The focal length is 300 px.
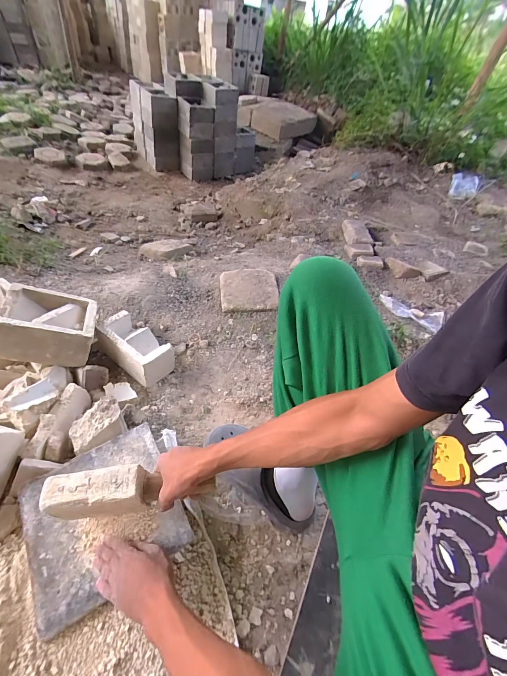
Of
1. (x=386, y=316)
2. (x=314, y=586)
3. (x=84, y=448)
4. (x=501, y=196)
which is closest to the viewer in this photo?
(x=314, y=586)

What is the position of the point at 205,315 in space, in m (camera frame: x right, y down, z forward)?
(-0.159, -0.076, 1.001)

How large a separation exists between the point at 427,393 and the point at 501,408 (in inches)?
2.48

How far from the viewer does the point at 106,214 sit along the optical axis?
180.9 cm

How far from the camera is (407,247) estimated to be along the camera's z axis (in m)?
1.40

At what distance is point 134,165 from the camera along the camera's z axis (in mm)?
2291

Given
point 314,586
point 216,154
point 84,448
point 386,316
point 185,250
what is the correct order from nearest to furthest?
point 314,586 < point 84,448 < point 386,316 < point 185,250 < point 216,154

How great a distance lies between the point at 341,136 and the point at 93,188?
5.796ft

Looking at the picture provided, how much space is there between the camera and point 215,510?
0.61 m

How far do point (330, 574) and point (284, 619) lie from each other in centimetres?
15.0

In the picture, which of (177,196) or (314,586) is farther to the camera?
(177,196)

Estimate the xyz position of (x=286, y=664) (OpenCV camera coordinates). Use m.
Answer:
(0.044, 0.436, 0.405)

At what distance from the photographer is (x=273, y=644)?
500 mm

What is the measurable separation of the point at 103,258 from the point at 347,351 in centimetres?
139.1

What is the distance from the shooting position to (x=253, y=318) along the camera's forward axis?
100.0cm

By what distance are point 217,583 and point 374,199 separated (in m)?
1.90

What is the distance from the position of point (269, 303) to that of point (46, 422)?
26.79 inches

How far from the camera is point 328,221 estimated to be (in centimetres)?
156.3

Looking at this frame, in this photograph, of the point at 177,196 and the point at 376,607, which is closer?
the point at 376,607

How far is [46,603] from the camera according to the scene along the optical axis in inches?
18.04

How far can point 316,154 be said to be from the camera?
2.08 m

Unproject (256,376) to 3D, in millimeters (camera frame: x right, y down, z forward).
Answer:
(8, 109, 866)

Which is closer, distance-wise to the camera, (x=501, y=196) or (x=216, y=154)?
(x=501, y=196)
